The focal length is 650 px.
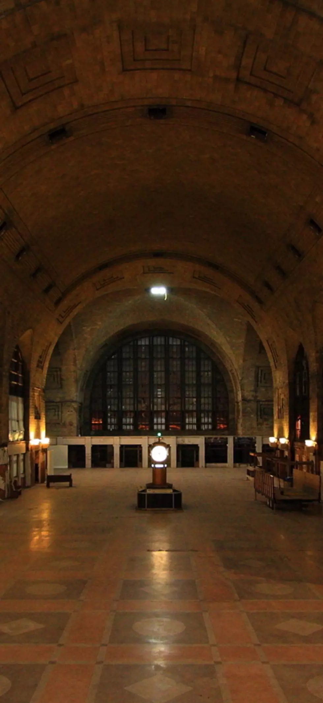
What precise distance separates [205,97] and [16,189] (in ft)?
14.3

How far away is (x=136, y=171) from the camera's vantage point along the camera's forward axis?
50.0 ft

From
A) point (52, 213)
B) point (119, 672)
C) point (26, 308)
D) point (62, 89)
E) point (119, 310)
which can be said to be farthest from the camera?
point (119, 310)

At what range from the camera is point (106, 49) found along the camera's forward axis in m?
10.5

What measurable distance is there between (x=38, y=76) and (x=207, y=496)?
42.1ft

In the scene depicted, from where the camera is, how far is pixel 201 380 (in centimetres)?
3606

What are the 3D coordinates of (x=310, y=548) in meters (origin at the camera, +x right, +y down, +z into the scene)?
(2.58, 3.40, 11.26)

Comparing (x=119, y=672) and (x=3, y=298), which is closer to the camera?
(x=119, y=672)

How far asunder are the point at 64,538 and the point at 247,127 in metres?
8.61

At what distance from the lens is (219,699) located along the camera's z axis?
17.2 feet

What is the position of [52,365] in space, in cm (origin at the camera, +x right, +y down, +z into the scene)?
(-531, 69, 3189)

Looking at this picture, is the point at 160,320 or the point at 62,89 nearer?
the point at 62,89

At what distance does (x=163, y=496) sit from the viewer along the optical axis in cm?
1609

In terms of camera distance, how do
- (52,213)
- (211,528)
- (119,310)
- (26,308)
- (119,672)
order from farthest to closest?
(119,310), (26,308), (52,213), (211,528), (119,672)

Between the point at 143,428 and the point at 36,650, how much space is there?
97.7ft

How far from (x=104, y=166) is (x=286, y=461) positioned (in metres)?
10.8

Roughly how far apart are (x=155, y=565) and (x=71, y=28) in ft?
26.9

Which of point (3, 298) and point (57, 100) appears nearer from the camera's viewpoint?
point (57, 100)

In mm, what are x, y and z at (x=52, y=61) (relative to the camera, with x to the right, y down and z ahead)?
(-1749, -4637, 10438)

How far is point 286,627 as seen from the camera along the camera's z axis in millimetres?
7051

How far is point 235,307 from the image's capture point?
3002cm

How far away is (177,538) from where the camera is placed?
1227 cm

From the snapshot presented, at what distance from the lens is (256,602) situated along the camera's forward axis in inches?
316
